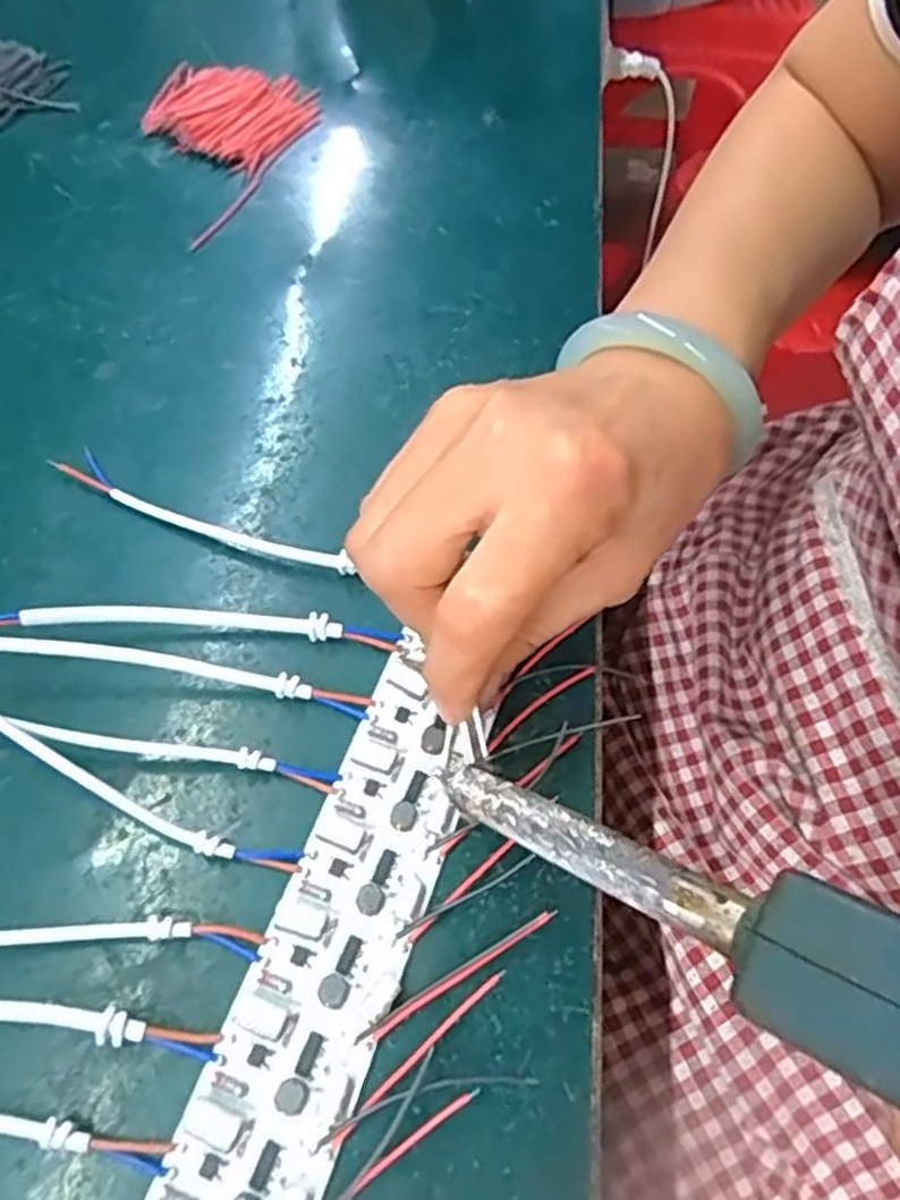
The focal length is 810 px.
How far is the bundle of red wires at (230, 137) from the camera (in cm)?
38.9
